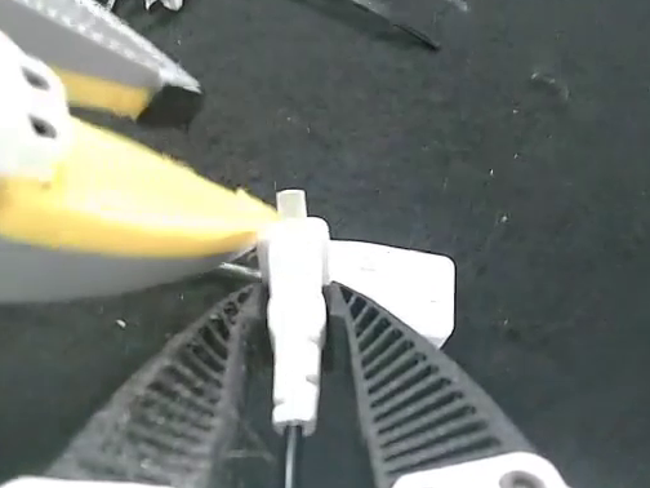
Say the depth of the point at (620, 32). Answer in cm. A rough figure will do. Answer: 32 cm.
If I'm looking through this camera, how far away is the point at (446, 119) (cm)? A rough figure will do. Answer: 27 cm or so.
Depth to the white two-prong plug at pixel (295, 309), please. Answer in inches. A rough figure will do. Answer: Roughly 5 in.
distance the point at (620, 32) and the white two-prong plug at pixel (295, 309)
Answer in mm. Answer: Around 293 mm.
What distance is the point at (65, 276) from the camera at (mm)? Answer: Maybe 100 mm.
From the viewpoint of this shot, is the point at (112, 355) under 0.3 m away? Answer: Yes
